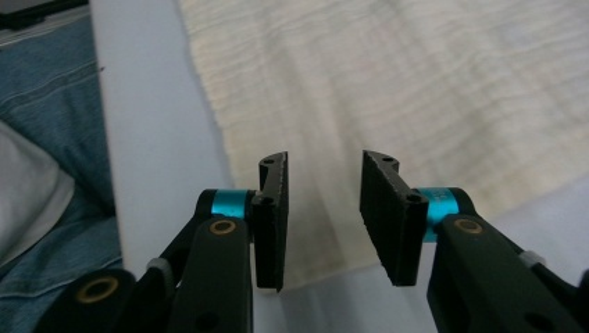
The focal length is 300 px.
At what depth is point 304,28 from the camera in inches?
6.26

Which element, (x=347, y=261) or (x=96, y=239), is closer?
(x=347, y=261)

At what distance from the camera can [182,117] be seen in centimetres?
14.4

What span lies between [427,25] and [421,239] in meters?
0.124

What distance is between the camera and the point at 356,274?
106 mm

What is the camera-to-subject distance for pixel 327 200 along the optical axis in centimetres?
11.9

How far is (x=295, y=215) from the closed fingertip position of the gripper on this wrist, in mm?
16

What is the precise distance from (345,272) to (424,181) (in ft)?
0.154

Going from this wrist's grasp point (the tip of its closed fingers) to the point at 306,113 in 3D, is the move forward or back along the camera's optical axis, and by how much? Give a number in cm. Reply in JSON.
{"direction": "forward", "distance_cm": 2.5}

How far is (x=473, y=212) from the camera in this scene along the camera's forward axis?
7.6 cm

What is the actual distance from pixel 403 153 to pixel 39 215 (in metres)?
0.276

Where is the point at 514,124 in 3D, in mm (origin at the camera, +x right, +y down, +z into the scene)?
(91, -17, 124)

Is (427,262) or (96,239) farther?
(96,239)

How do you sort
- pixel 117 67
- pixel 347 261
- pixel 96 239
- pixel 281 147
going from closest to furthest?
pixel 347 261, pixel 281 147, pixel 117 67, pixel 96 239

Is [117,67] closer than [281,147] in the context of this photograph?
No

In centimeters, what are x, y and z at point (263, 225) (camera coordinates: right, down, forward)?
(-0.7, 1.4, 7.2)

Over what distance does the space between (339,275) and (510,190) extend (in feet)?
0.235

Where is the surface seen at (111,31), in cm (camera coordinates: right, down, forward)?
(-10.8, -8.0, 17.8)

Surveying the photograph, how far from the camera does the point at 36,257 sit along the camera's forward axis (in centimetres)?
22.7

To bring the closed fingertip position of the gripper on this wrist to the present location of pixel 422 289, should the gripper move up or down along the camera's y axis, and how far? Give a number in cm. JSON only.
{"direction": "down", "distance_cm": 3.4}

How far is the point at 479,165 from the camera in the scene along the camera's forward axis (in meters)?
0.118

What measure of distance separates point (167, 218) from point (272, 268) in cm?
6.8

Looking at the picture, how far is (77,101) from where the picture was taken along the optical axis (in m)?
0.288

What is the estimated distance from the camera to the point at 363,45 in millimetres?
150

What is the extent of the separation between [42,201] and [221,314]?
27.1 cm

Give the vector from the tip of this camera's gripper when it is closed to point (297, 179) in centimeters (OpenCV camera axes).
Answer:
(-0.7, -0.1, 1.1)

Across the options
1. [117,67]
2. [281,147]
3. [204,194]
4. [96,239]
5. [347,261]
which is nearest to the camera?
[204,194]
